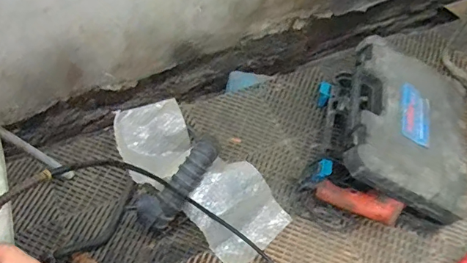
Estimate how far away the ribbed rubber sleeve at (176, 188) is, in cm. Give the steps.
Edges: (217, 148), (141, 225)
Physical size ≈ 22.8 cm
Size in the image = √((217 - 141)² + (225 - 148)²) = 108 px
Focal length ≈ 440 px
Depth = focal length · physical size / size in the image = 440 · 22.8 / 108 = 92.9 cm
